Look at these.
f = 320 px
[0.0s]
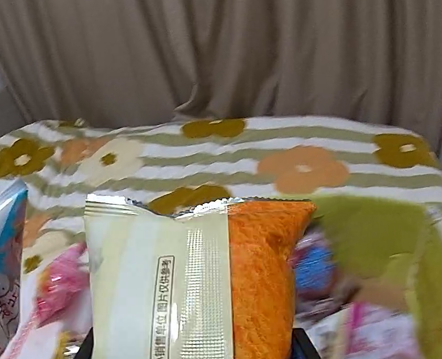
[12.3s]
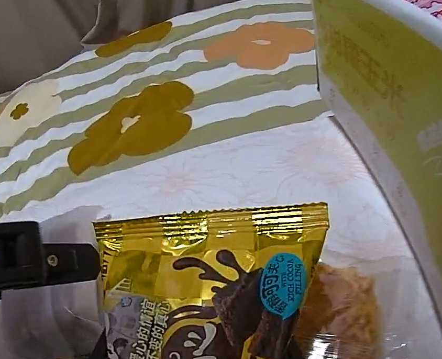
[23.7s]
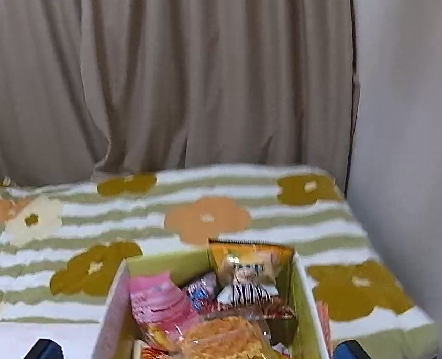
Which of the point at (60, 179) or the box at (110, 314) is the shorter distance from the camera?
the box at (110, 314)

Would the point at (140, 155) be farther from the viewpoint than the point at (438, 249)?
yes

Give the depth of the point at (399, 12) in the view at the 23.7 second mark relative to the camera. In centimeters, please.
approximately 84.3 cm

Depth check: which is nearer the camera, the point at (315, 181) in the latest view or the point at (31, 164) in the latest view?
the point at (315, 181) in the latest view

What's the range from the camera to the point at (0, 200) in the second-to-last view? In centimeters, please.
approximately 58.6 cm

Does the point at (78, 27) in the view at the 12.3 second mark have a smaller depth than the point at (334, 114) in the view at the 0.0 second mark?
yes

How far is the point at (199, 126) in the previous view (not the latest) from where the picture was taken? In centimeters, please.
approximately 59.4 cm

